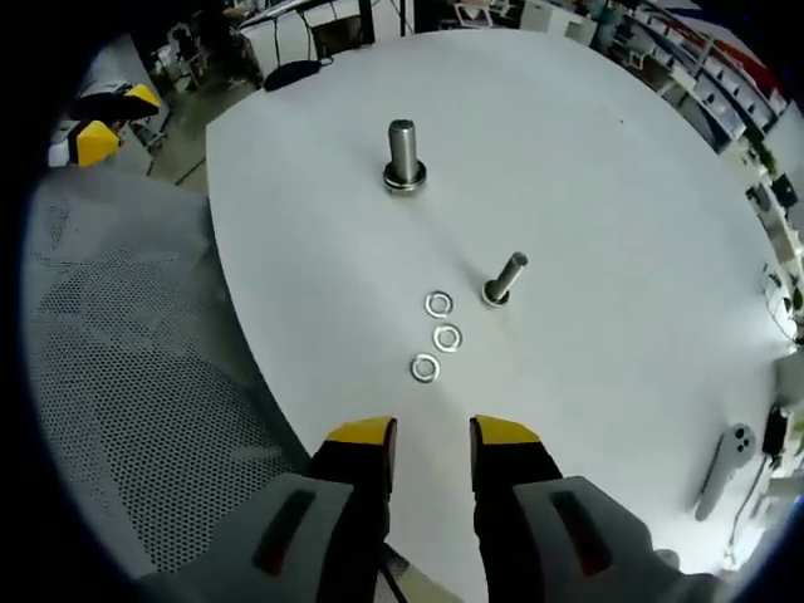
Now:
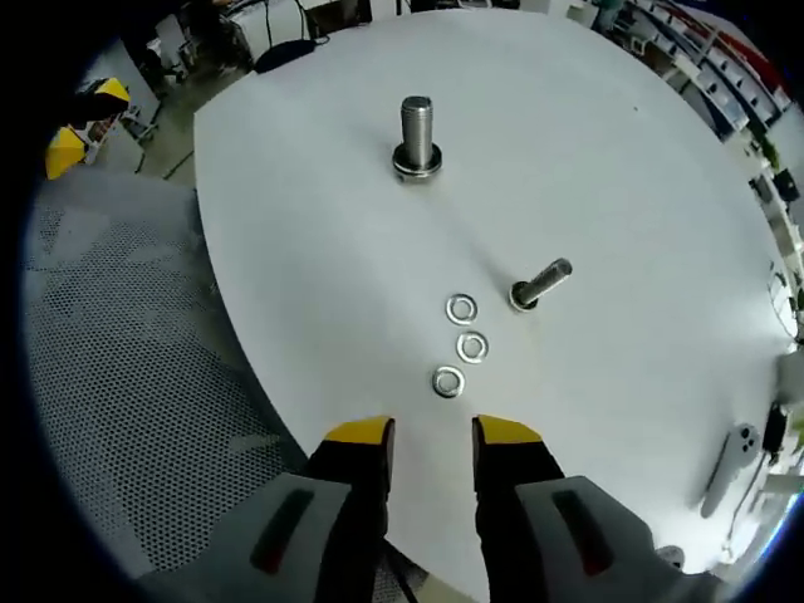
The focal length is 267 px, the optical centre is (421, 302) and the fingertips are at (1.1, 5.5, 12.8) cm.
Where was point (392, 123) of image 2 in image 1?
[383, 143]
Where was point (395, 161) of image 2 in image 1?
[385, 176]
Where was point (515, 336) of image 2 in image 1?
[488, 329]
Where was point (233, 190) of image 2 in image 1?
[241, 200]
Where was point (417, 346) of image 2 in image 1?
[398, 337]
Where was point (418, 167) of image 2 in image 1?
[405, 181]
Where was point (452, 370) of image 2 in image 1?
[428, 357]
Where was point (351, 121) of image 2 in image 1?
[348, 140]
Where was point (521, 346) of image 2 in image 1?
[494, 338]
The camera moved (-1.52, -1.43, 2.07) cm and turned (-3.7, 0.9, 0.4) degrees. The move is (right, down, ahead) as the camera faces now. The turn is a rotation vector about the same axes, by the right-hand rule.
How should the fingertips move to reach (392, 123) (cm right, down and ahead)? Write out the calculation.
In image 1: (383, 143)
Lens distortion: too large to triangulate
Depth ≈ 20.0 cm
Right of the camera ≈ -2.6 cm
Down from the camera ≈ -16.1 cm
Offset = (right, down, depth) − fingertips = (-2.6, -16.1, 20.0) − (1.1, 5.5, 12.8) = (-3.7, -21.6, 7.2) cm
Is that point where the fingertips would close? no
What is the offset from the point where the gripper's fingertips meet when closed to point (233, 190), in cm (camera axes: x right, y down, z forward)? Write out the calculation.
In image 1: (241, 200)
Lens distortion: too large to triangulate
Depth ≈ 18.7 cm
Right of the camera ≈ -17.7 cm
Down from the camera ≈ -10.5 cm
Offset = (right, down, depth) − fingertips = (-17.7, -10.5, 18.7) − (1.1, 5.5, 12.8) = (-18.8, -16.0, 5.9) cm
Is that point where the fingertips would close? no
